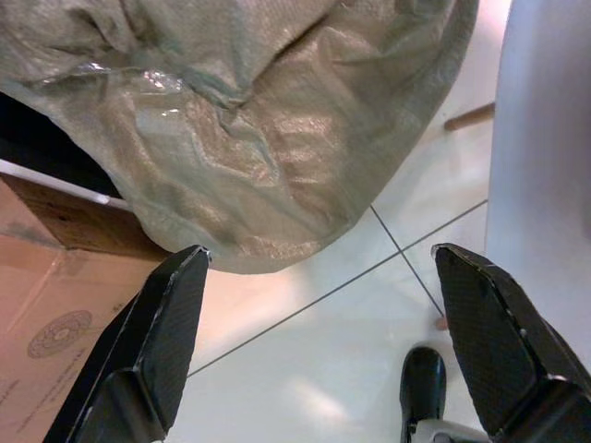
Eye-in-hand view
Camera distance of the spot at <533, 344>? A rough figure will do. ~7 cm
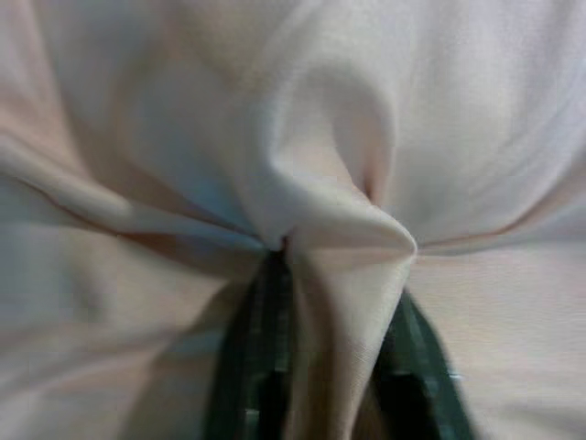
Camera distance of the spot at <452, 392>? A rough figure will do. ~6 cm
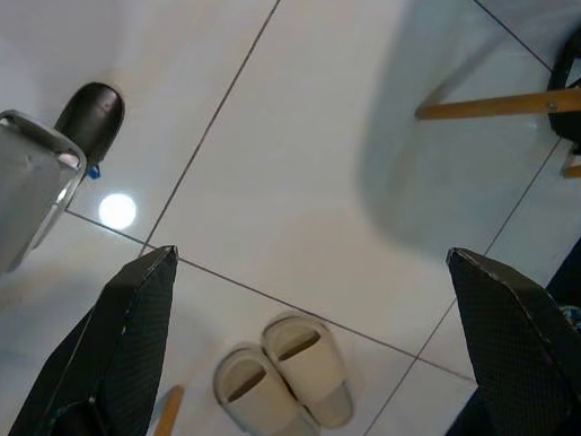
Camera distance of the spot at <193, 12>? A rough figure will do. ~60 cm
